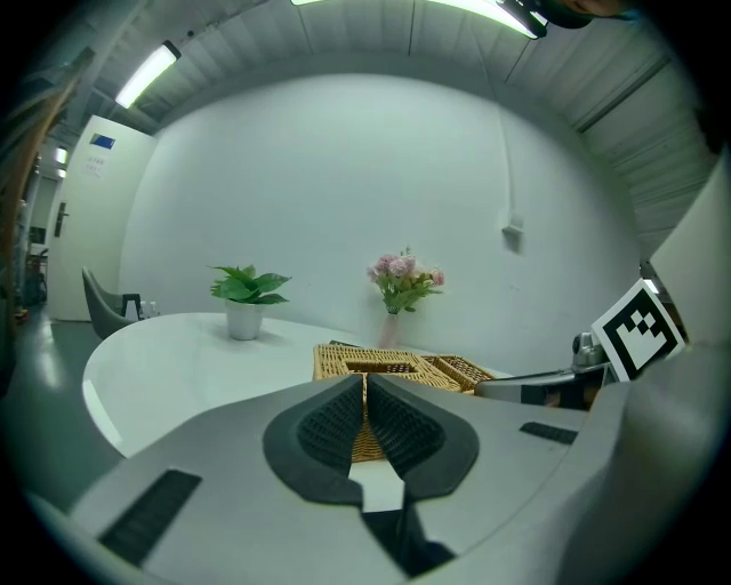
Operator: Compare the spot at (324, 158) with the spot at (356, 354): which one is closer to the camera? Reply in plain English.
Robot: I'd say the spot at (356, 354).
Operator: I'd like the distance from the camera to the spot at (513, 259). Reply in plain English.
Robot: It's roughly 61.4 centimetres from the lens.
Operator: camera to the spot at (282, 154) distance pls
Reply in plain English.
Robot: The depth is 65.7 centimetres.
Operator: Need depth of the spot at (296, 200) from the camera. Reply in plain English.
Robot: I'd estimate 65.8 centimetres.
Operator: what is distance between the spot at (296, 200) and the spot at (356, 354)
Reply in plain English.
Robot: About 69.1 centimetres.
